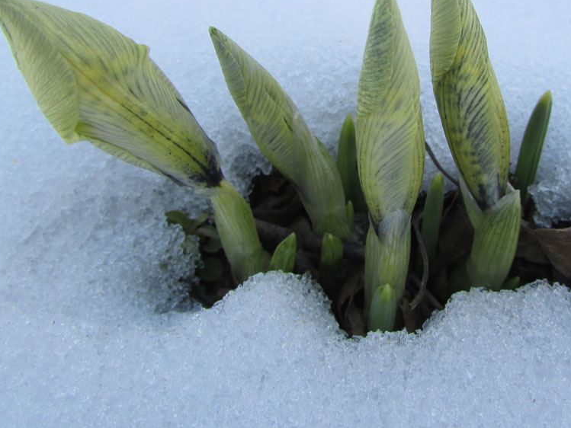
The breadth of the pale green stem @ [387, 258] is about 10 mm.
